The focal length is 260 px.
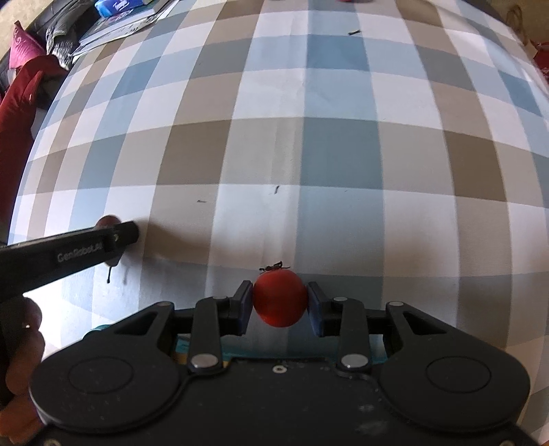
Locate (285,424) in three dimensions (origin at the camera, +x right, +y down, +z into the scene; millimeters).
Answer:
(1, 38, 38)

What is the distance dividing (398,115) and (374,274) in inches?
5.47

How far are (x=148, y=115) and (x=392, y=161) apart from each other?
0.249 metres

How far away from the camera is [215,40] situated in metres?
0.250

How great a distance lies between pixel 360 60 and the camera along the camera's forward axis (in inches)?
8.42

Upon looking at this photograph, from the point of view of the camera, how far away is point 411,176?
181 mm

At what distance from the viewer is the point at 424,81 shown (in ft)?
0.657

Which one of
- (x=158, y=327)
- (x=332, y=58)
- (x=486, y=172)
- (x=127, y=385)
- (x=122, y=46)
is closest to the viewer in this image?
(x=127, y=385)

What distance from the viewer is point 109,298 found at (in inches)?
7.57

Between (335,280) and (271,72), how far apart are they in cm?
20.2

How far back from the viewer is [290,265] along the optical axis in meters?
0.179

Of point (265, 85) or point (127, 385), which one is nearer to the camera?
point (127, 385)

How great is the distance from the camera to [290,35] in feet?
0.771

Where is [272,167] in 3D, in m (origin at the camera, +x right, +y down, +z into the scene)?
(-0.007, -0.045, 0.198)

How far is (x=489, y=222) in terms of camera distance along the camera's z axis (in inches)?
6.42

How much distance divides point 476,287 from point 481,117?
6.67 inches

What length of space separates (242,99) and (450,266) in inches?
9.04

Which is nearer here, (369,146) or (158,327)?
(158,327)

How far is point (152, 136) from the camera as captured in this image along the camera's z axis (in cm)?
22.5

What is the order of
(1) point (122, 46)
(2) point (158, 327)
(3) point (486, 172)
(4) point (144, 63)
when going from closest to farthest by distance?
(2) point (158, 327) → (3) point (486, 172) → (4) point (144, 63) → (1) point (122, 46)

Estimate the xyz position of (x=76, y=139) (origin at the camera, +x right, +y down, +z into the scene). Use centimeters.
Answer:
(-28.1, -11.9, 25.1)

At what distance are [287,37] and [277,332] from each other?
0.977 ft

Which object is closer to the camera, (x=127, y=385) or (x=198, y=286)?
(x=127, y=385)
